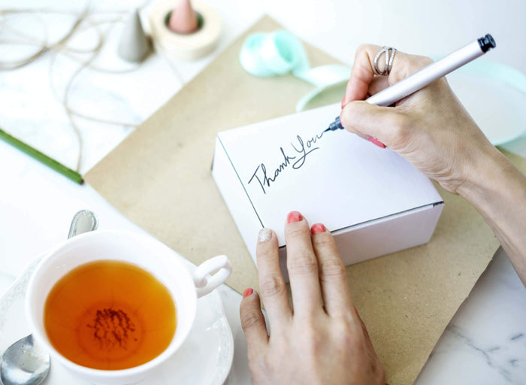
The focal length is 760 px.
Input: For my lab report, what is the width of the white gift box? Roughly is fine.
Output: 0.15 m.
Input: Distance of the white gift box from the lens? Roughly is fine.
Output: 0.50 m.
